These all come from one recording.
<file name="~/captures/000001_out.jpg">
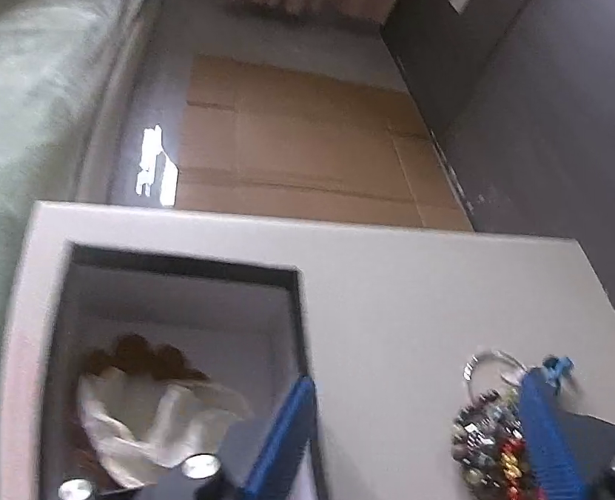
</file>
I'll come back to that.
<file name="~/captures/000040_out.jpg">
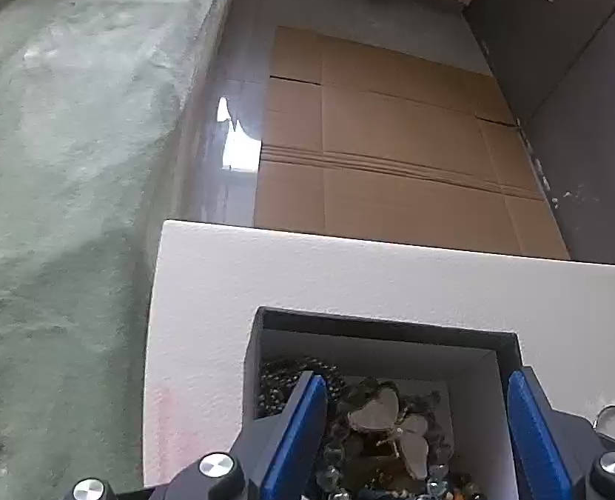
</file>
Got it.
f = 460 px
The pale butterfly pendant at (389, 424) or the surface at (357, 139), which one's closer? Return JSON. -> {"result": "pale butterfly pendant at (389, 424)"}
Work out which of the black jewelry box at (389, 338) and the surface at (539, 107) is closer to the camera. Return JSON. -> {"result": "black jewelry box at (389, 338)"}
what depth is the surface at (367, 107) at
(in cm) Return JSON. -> {"result_cm": 104.5}
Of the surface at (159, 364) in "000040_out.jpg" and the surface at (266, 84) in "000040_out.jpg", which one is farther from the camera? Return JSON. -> {"result": "surface at (266, 84) in \"000040_out.jpg\""}
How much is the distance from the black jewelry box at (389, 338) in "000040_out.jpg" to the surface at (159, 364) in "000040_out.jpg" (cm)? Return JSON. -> {"result_cm": 10.3}
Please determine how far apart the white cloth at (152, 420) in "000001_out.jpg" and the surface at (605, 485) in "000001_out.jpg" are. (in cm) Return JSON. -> {"result_cm": 16.5}
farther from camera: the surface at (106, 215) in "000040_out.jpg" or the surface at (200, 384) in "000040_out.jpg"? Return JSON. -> {"result": "surface at (106, 215) in \"000040_out.jpg\""}
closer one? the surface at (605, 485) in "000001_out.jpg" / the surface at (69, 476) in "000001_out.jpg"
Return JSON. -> {"result": "surface at (605, 485) in \"000001_out.jpg\""}
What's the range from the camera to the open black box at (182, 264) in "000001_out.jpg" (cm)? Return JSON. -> {"result_cm": 19.5}
